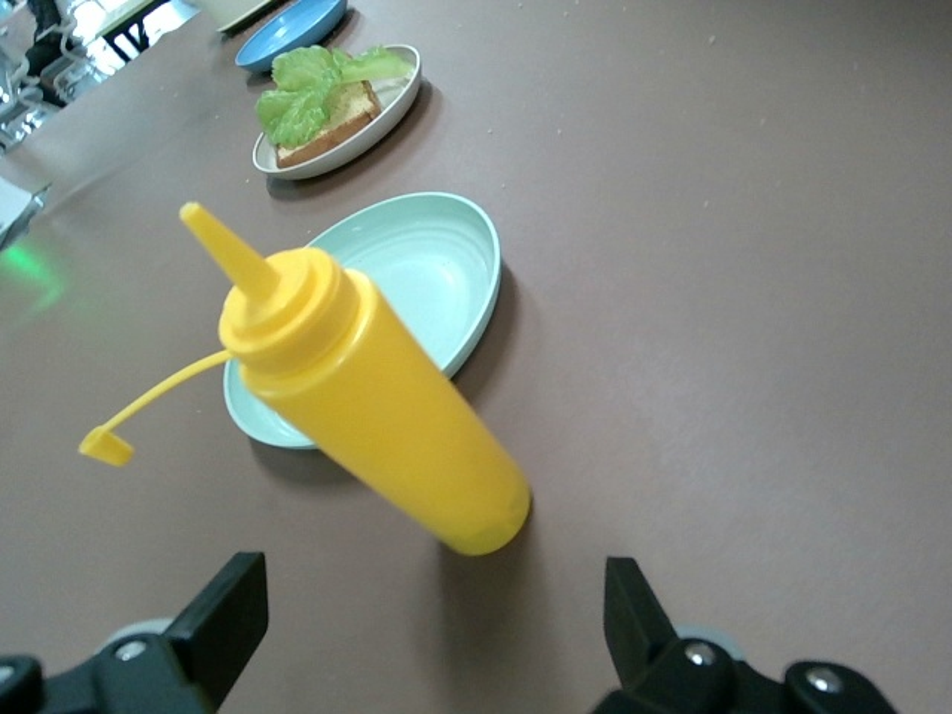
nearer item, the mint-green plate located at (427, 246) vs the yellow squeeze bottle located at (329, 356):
the yellow squeeze bottle
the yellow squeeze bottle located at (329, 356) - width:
0.043 m
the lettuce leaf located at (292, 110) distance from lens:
0.579 m
